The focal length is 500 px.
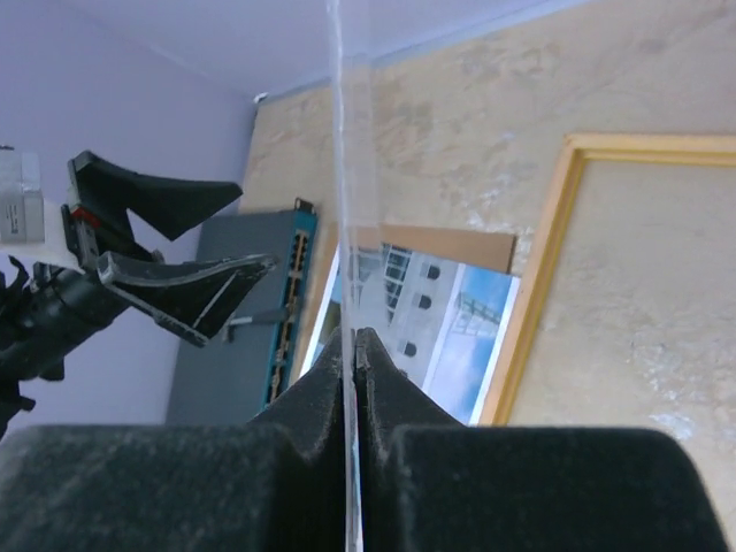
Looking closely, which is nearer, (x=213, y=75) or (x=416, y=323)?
(x=416, y=323)

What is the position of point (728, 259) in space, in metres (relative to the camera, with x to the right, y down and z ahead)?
(0.292, -0.013, 0.405)

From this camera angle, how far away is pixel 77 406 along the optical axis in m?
0.820

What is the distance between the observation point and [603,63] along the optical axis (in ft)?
1.671

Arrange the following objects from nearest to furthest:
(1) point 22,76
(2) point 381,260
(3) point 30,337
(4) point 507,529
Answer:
(4) point 507,529 < (3) point 30,337 < (2) point 381,260 < (1) point 22,76

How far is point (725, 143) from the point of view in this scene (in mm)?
420

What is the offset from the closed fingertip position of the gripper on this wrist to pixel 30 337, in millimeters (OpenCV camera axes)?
(-229, 25, 189)

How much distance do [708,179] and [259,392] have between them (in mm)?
605

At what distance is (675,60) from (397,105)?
13.59 inches

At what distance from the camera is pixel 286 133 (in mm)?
883

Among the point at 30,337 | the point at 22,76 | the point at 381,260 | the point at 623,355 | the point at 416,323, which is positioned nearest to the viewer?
the point at 30,337

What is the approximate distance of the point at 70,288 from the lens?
1.092 ft

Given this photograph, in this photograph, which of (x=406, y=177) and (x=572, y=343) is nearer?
(x=572, y=343)

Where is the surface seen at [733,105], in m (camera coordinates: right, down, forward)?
(0.308, -0.144, 0.424)

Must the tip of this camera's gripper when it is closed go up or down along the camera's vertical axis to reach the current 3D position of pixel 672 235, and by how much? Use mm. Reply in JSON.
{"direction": "up", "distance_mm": 53}

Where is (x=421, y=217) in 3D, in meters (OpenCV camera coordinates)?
(0.067, -0.073, 0.635)

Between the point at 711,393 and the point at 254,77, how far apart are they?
84.8cm

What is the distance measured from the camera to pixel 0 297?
0.325 meters

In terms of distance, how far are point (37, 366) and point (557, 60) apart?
22.38 inches

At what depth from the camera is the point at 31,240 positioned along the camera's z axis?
28.7 cm

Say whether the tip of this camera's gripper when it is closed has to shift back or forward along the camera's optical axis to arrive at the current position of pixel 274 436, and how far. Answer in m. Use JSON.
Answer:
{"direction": "back", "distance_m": 0.114}

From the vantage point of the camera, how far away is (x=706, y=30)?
1.472ft

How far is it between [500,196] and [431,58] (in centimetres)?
24.0

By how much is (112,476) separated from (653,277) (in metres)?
0.489

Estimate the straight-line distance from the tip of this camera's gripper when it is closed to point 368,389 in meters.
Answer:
0.055

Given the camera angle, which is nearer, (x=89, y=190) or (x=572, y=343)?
(x=89, y=190)

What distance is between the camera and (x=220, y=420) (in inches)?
31.38
